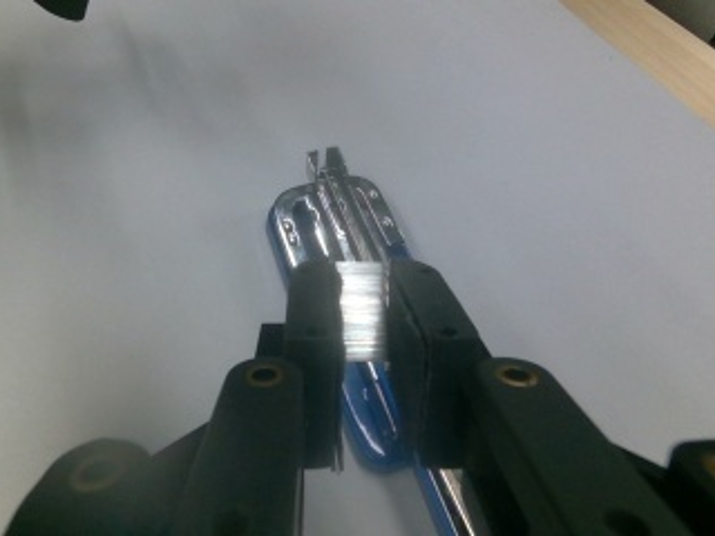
the opened stapler at <336, 224>–the staple strip at <360, 309> distance (centimetres): 11.1
distance from camera to the opened stapler at <336, 224> (centimetres): 20.7
which farther the staple strip at <360, 309> or the spot at pixel <97, 159>: spot at pixel <97, 159>
sensor-to-spot at pixel <269, 74> distance (centimetres): 30.8
nearest to cam (the spot at pixel <269, 137>|the spot at pixel <611, 423>): spot at pixel <611, 423>
range to the spot at pixel <410, 68> (centimetres): 31.8
spatial distance the spot at pixel <226, 81> to the spot at pixel <269, 74> (centimetres): 2.7
